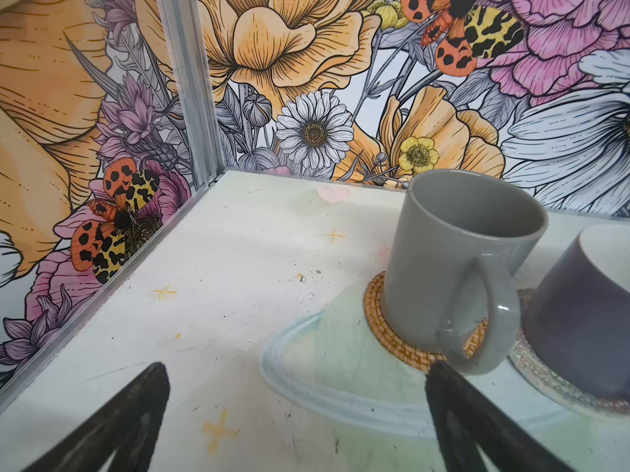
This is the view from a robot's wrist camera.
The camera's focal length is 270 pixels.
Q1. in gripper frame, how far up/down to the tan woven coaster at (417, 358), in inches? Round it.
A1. 4 in down

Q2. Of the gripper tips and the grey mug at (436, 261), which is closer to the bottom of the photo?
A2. The gripper tips

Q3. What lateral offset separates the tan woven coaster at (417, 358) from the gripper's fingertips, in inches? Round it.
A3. 4 in to the right

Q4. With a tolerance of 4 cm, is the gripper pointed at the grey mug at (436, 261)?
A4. No

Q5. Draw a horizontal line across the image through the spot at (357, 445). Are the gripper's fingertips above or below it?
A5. Above

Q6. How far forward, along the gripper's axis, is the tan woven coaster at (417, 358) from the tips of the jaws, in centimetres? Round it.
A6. Approx. 8 cm

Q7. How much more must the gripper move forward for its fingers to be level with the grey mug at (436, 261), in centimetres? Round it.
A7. Approx. 8 cm

